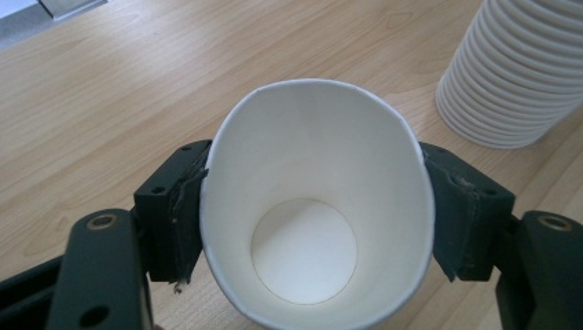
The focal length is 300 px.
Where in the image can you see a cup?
(316,206)

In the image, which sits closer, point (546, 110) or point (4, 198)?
point (546, 110)

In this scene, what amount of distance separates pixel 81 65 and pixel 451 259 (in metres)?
0.303

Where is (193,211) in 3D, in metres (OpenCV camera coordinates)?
(-0.027, 0.013, 0.082)

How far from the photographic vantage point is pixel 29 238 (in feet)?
0.593

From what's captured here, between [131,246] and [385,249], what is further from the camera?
[385,249]

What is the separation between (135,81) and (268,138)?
6.88 inches

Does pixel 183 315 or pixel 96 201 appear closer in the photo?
pixel 183 315

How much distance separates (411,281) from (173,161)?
0.246 feet

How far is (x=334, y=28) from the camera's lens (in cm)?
25.8

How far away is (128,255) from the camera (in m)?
0.060

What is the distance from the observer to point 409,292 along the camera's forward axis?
0.078 m

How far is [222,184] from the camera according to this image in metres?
0.098

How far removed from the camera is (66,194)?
19.4cm

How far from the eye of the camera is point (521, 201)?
0.572 feet

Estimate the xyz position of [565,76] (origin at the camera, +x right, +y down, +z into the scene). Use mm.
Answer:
(128, -42, 139)

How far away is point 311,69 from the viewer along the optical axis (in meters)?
0.236
